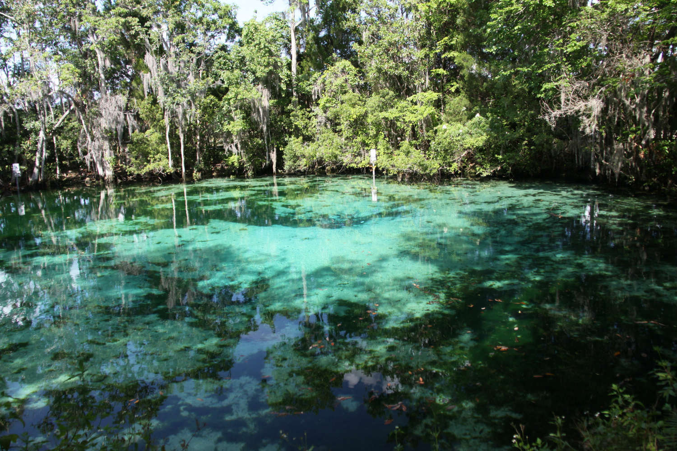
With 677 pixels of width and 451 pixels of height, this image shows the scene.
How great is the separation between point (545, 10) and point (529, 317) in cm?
1311

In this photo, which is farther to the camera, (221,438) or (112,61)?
(112,61)

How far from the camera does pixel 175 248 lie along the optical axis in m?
8.45

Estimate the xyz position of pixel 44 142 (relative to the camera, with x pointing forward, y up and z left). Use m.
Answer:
(20.66, 4.27, 15.05)

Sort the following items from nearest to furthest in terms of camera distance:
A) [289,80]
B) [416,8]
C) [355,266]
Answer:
[355,266] < [416,8] < [289,80]

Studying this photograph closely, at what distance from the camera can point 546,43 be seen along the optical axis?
13828 millimetres

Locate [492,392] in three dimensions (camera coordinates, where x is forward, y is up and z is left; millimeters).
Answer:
(3262, -1350, -1244)

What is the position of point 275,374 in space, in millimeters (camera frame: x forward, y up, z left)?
(3711, -1370, 580)

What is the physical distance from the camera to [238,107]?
22984 mm

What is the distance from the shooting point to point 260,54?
21.6 metres

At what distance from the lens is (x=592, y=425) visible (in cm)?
266

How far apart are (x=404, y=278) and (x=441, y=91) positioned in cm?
1674

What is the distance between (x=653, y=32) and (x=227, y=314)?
41.2 ft

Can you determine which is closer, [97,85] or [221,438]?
[221,438]

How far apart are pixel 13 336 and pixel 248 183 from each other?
56.7ft

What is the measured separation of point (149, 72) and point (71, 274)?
19.1 meters

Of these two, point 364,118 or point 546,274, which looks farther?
point 364,118

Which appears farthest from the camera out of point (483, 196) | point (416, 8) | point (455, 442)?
point (416, 8)

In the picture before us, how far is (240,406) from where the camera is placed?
324 centimetres

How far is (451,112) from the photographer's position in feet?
61.3

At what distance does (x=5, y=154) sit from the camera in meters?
20.5

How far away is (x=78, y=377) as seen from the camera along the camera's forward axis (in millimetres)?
3754

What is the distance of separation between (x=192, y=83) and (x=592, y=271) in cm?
2143
